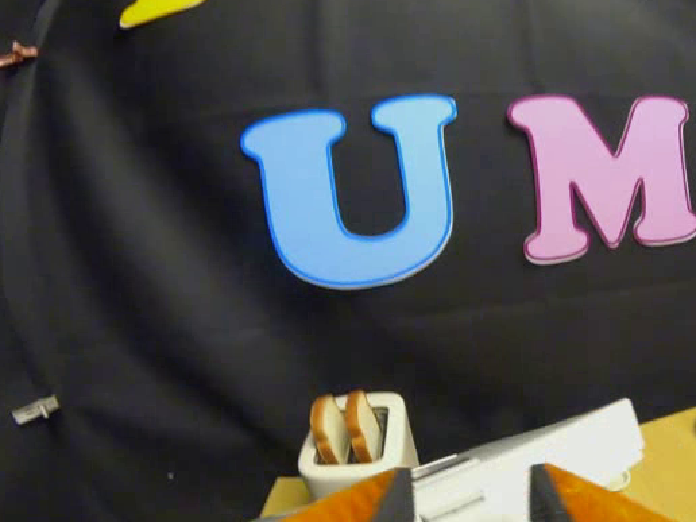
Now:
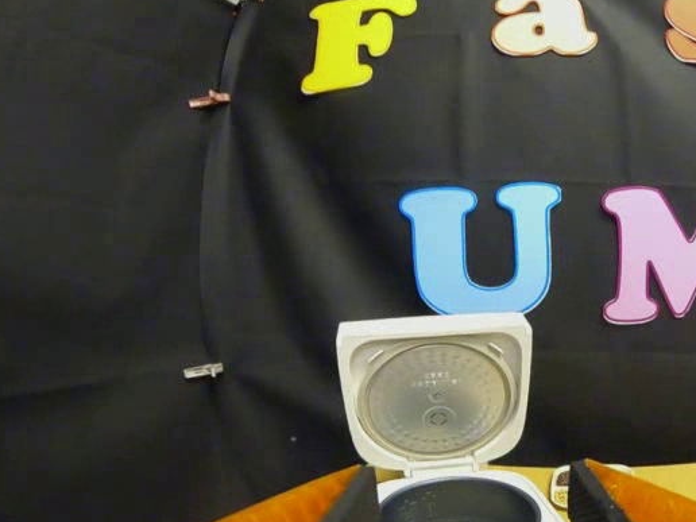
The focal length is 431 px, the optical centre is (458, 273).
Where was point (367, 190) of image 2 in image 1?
[198, 130]
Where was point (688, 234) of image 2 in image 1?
[612, 147]
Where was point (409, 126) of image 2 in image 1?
[253, 43]
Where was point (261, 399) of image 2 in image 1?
[113, 434]
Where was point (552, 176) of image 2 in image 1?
[443, 87]
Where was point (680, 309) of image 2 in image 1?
[613, 237]
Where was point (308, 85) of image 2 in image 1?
[128, 17]
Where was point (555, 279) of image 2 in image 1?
[458, 215]
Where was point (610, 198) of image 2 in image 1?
[517, 110]
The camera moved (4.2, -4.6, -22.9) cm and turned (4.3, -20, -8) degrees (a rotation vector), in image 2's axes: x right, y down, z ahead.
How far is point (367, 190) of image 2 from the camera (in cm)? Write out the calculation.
Match in image 1: (198, 130)
Lens distortion: too large to triangulate
Estimated depth ≈ 89.8 cm
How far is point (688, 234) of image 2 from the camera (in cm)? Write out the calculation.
Match in image 1: (612, 147)
Lens distortion: too large to triangulate
Estimated depth ≈ 79.5 cm
